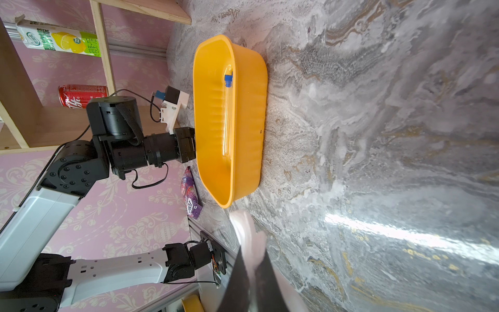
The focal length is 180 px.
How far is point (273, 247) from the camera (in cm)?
30.1
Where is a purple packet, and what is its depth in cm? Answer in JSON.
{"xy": [188, 186], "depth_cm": 65.1}
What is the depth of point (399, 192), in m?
0.146
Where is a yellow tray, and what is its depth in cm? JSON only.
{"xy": [224, 183], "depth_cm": 36.0}
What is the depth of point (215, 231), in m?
0.539
